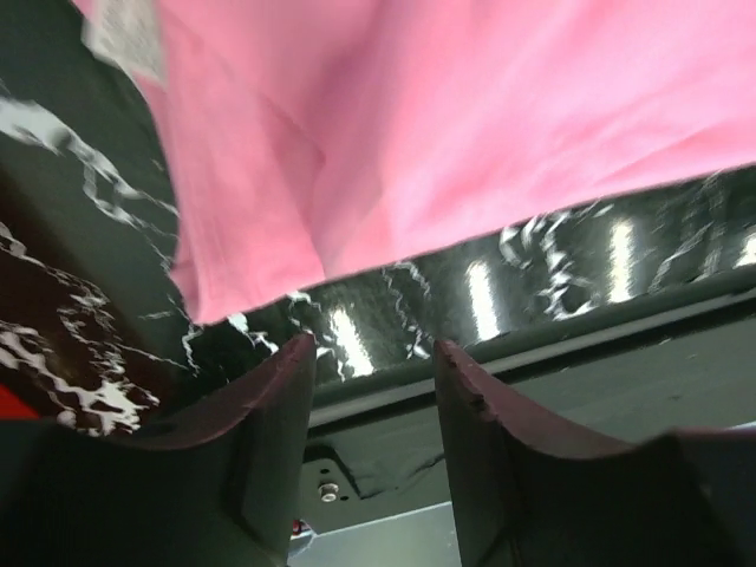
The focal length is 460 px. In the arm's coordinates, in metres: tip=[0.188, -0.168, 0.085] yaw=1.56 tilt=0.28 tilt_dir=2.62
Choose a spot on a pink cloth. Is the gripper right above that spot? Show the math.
Pink cloth: at (345, 136)
Spot straight below the gripper: (355, 249)
Offset right in the picture ≈ -0.004 m
Offset up in the picture ≈ 0.048 m
Picture right, in the arm's axes = (cos(yaw), sin(yaw)) = (cos(1.56), sin(1.56)) = (0.011, 1.000)
Picture up, in the arm's axes = (-sin(yaw), cos(yaw)) = (-1.000, 0.011)
Move = offset right × picture right + offset up × picture up = -0.004 × (0.011, 1.000) + 0.048 × (-1.000, 0.011) = (-0.048, -0.003) m
New position = tip + move = (0.188, -0.168) + (-0.048, -0.003) = (0.140, -0.171) m
Distance to move = √((-0.048)² + (-0.003)²) = 0.048 m
Lined up (within 0.02 m)? 0.048 ≥ 0.02, so no
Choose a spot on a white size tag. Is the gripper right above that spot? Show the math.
White size tag: at (122, 32)
Spot straight below the gripper: (355, 249)
Offset right in the picture ≈ -0.073 m
Offset up in the picture ≈ 0.083 m
Picture right, in the arm's axes = (cos(yaw), sin(yaw)) = (cos(1.56), sin(1.56)) = (0.011, 1.000)
Picture up, in the arm's axes = (-sin(yaw), cos(yaw)) = (-1.000, 0.011)
Move = offset right × picture right + offset up × picture up = -0.073 × (0.011, 1.000) + 0.083 × (-1.000, 0.011) = (-0.084, -0.072) m
New position = tip + move = (0.188, -0.168) + (-0.084, -0.072) = (0.104, -0.240) m
Distance to move = √((-0.084)² + (-0.072)²) = 0.111 m
Lined up (within 0.02 m)? 0.111 ≥ 0.02, so no
